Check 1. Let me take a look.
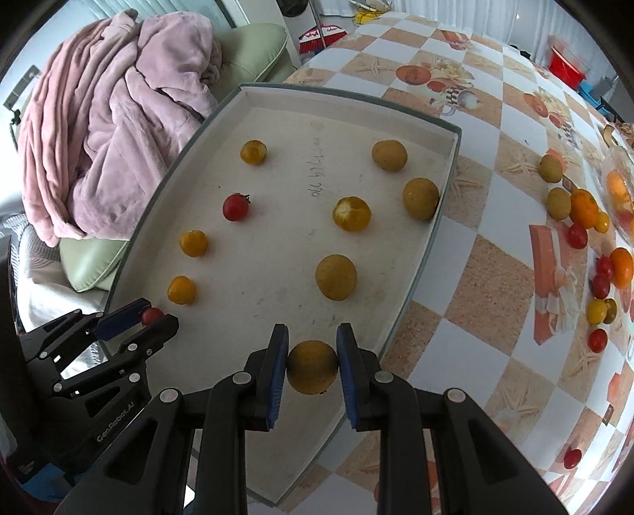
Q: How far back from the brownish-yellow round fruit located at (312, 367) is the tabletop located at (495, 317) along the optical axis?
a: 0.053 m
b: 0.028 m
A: b
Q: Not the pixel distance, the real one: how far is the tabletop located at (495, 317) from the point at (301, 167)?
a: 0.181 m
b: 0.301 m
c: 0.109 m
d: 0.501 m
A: a
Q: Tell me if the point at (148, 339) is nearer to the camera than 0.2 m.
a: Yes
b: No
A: a
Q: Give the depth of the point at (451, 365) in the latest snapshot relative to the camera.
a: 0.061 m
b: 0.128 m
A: b
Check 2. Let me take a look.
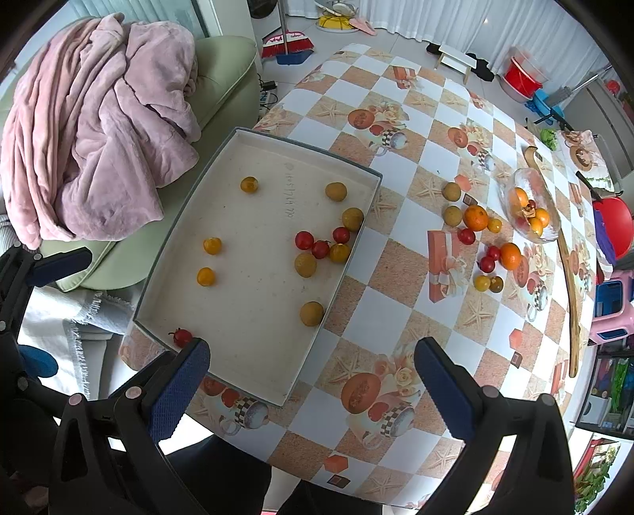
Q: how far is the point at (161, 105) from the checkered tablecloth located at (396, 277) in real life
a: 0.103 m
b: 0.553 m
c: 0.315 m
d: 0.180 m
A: b
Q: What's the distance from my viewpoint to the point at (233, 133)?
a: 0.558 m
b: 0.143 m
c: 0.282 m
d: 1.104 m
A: c
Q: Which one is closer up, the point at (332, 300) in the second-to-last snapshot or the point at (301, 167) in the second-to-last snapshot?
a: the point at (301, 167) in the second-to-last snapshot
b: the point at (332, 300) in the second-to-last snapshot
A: b
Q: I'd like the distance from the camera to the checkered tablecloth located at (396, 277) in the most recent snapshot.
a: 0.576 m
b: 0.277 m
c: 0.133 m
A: b
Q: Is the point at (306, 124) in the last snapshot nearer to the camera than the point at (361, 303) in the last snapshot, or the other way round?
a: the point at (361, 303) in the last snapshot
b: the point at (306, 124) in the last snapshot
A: a
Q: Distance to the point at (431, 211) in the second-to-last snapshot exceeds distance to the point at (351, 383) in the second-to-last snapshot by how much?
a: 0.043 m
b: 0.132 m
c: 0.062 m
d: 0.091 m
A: c
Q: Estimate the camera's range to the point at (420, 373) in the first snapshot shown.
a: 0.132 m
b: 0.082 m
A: a
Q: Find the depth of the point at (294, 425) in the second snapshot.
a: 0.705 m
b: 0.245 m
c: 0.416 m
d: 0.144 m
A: b
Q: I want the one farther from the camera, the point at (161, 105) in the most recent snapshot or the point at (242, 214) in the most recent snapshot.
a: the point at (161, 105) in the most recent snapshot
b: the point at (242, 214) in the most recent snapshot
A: a
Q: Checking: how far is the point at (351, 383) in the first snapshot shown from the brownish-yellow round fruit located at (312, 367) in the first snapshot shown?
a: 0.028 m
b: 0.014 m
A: a
